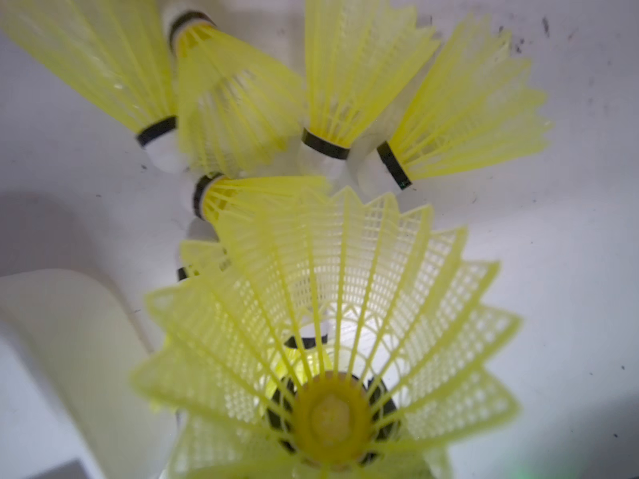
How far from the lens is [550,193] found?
0.150 m

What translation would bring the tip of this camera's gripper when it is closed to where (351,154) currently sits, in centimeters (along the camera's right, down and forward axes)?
(1.5, -9.5, 5.6)

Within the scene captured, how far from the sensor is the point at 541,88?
0.142 metres

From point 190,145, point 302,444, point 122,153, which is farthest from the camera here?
point 122,153

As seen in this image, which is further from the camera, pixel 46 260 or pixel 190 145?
pixel 46 260

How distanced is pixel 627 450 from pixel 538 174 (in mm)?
182

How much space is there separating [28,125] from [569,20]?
0.301 meters

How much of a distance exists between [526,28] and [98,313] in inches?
10.78

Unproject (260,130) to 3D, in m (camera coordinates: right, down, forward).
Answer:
(-0.030, -0.052, 0.139)

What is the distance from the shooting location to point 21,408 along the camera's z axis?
0.618ft

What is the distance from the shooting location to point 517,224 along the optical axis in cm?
15.4

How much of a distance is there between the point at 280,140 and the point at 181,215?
0.239 ft

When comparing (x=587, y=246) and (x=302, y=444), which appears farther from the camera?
(x=587, y=246)

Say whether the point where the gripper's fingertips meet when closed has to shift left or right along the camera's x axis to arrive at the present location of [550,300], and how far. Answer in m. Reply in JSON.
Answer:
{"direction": "right", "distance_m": 0.137}

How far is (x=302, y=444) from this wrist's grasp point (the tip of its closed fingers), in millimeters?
34

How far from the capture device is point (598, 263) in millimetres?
155

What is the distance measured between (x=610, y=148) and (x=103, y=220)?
29.4 cm

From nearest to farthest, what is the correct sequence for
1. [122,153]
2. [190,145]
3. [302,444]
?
[302,444] < [190,145] < [122,153]

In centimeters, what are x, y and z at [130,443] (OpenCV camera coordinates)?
(-9.6, 9.7, 14.0)

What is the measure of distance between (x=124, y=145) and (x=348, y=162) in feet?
0.422

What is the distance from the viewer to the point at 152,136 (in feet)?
0.423

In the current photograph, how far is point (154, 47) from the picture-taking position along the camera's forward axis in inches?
4.92

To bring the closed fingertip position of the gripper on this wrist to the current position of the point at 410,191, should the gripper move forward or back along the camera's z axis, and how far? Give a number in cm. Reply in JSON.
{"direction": "forward", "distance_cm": 5.8}

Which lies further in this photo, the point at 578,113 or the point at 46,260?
the point at 46,260

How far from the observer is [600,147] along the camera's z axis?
14.5 cm

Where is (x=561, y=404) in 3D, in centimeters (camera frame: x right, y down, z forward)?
(15.6, 9.9, 17.0)

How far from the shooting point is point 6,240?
16.9 cm
